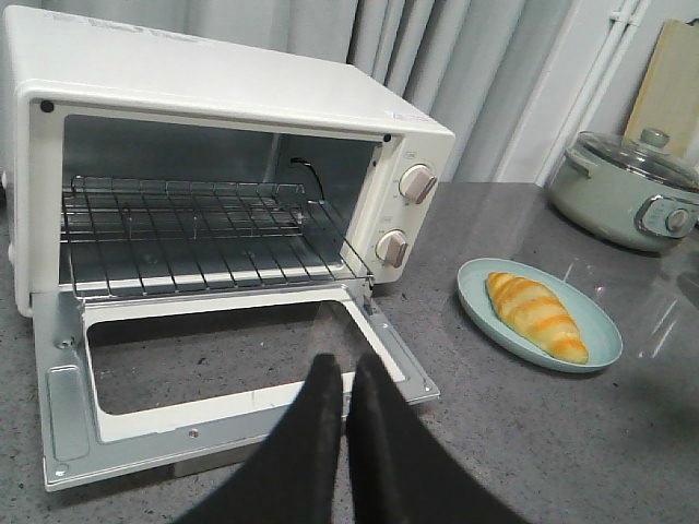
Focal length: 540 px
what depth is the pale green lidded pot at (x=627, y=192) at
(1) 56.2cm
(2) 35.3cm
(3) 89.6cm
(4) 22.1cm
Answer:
(3)
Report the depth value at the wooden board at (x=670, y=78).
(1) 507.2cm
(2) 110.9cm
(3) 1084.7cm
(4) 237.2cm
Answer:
(2)
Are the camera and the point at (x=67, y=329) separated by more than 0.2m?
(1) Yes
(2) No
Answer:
(1)
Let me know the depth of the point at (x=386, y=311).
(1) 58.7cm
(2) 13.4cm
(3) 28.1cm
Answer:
(1)
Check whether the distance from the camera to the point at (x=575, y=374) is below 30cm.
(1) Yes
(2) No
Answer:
(2)
